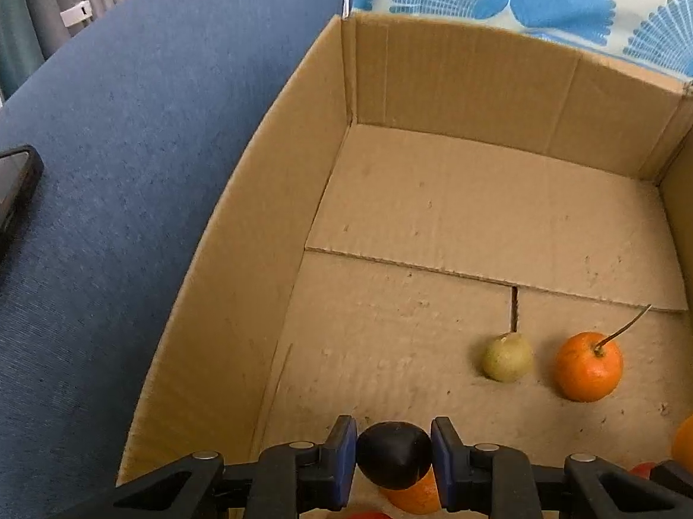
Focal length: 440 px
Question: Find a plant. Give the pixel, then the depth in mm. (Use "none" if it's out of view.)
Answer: none

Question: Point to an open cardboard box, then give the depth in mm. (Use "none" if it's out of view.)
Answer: (x=266, y=173), 195mm

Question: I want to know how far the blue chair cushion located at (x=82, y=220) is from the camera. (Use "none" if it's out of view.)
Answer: Depth: 148mm.

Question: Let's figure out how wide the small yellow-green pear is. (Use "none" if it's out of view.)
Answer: Somewhere near 30mm.

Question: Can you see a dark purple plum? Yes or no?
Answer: Yes

